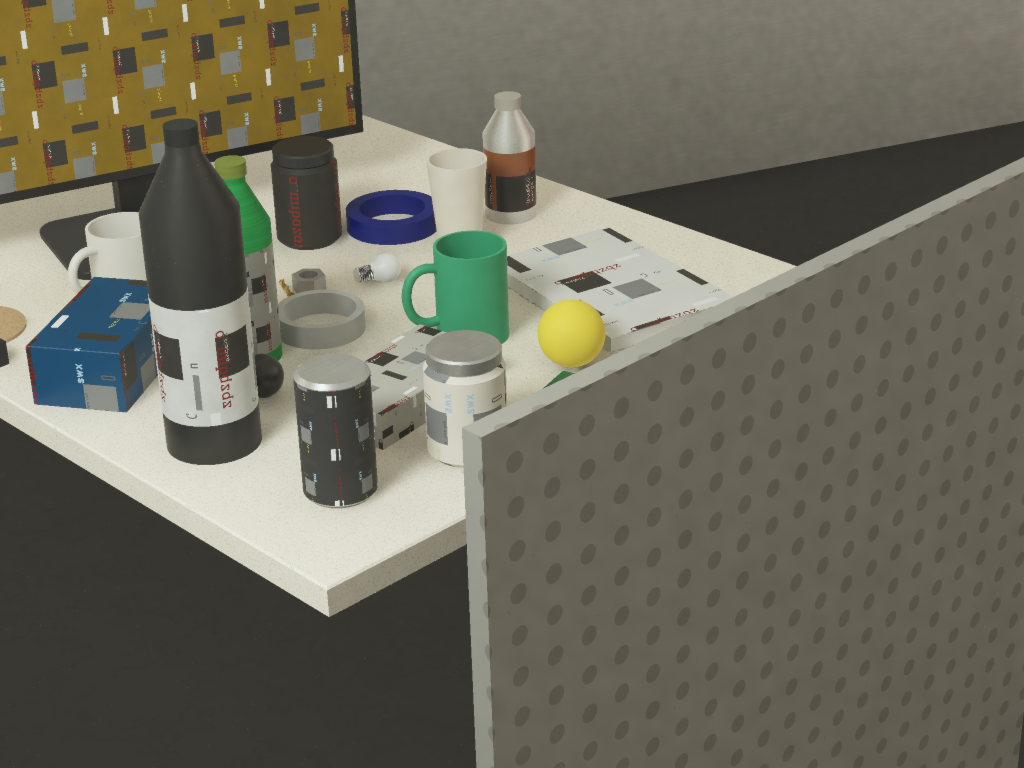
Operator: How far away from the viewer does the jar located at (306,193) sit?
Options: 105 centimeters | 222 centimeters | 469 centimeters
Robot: 222 centimeters
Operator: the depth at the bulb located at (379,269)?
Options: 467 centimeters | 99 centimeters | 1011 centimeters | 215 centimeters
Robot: 215 centimeters
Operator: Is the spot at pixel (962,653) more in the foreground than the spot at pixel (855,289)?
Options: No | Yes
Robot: No
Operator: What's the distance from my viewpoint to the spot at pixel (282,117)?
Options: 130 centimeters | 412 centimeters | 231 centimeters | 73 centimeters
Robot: 231 centimeters
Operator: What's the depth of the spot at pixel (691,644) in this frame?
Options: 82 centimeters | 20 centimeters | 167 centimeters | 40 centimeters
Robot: 167 centimeters
